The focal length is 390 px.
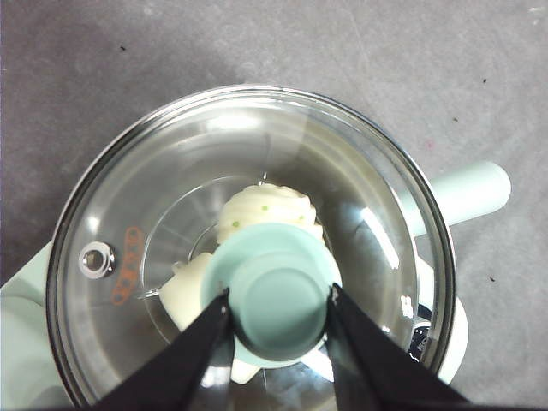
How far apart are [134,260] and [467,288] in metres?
0.29

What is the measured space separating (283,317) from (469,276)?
0.30 m

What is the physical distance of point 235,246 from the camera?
4.44 inches

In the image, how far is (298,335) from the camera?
0.326 feet

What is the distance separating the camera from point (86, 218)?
162mm

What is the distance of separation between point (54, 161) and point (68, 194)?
0.03 m

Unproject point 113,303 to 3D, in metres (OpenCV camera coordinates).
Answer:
(-0.074, 0.044, 0.174)

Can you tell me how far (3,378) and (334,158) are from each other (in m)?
0.20

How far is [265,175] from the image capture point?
202 mm

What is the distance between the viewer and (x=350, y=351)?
83mm

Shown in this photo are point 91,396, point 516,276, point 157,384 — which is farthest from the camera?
point 516,276

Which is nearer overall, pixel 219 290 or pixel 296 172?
pixel 219 290

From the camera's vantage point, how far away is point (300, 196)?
0.20 metres

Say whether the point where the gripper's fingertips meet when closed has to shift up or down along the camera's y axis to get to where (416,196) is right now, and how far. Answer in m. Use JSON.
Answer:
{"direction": "up", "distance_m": 0.034}

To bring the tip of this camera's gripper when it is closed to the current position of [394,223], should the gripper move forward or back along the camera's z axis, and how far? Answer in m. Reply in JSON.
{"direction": "forward", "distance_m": 0.064}

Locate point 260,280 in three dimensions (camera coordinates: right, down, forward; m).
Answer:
(-0.005, 0.019, 0.100)

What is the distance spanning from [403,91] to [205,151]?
238mm

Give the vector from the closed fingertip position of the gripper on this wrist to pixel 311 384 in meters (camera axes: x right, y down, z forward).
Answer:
(0.014, 0.056, 0.064)

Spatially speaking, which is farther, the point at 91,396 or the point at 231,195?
the point at 231,195

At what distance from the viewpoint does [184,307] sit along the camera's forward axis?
18.2cm

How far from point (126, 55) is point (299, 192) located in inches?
8.12

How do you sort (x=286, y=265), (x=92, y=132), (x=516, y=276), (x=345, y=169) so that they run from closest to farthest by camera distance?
(x=286, y=265), (x=345, y=169), (x=92, y=132), (x=516, y=276)

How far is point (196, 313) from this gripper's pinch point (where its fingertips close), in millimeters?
70

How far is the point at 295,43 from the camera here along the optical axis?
34.2 cm

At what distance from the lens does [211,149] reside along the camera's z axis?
190mm

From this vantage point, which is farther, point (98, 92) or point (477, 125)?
point (477, 125)

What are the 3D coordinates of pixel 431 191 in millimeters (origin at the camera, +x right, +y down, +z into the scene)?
(69, -7, 178)
